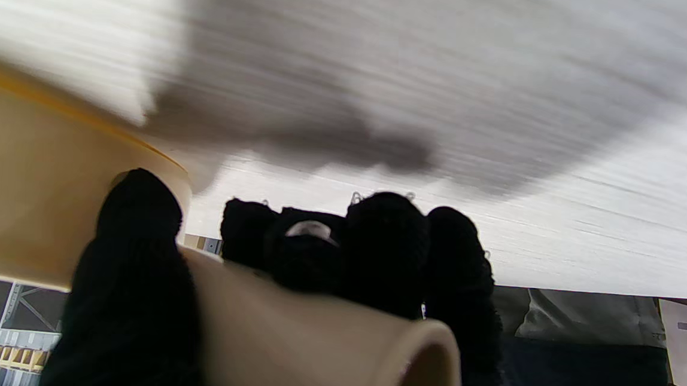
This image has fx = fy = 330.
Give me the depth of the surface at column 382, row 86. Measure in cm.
The depth is 6.6 centimetres.

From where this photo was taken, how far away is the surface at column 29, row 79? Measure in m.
Its depth is about 0.079 metres.

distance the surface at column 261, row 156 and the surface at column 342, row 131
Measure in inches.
It comes to 1.5 inches.

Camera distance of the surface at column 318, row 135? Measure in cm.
Depth: 9.1 centimetres.

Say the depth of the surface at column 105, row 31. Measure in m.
Looks like 0.061 metres.

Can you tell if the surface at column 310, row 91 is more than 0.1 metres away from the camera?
no

